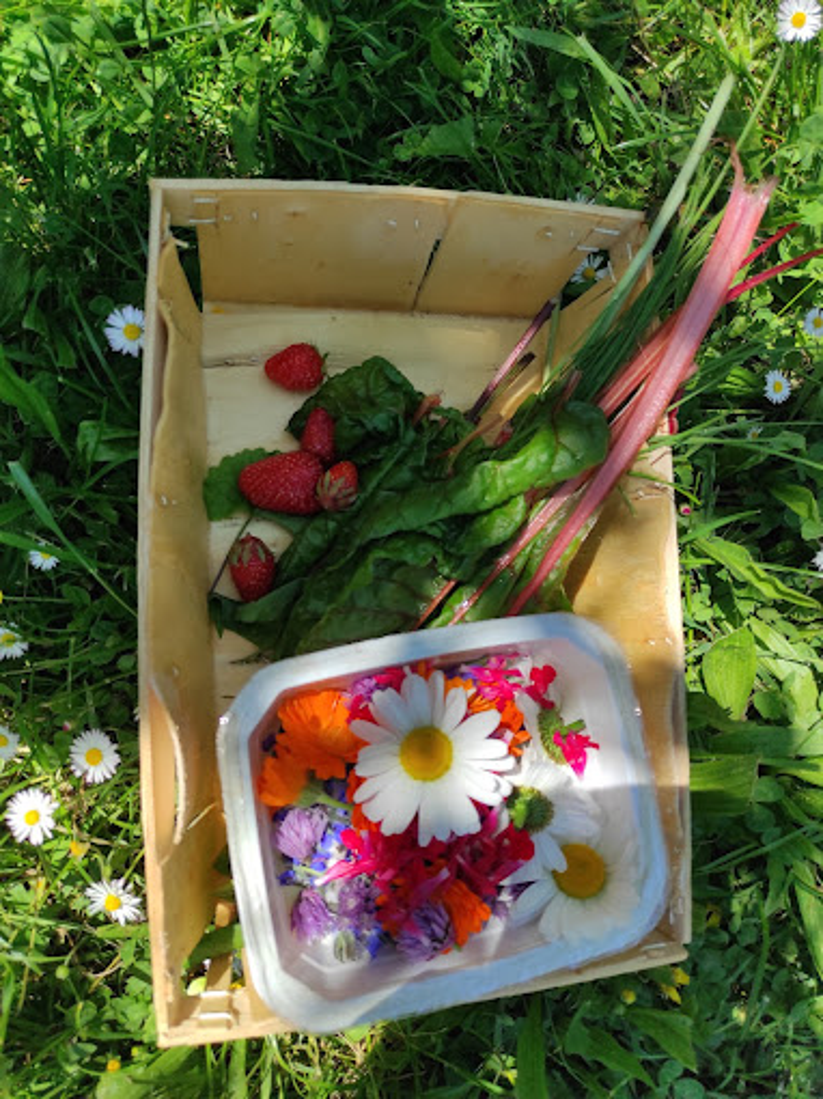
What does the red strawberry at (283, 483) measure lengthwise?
1.5 in

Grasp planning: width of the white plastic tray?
7.5 in

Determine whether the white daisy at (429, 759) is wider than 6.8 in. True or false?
false

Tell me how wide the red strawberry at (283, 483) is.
1.0 in

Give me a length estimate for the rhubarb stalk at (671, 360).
8.9 in

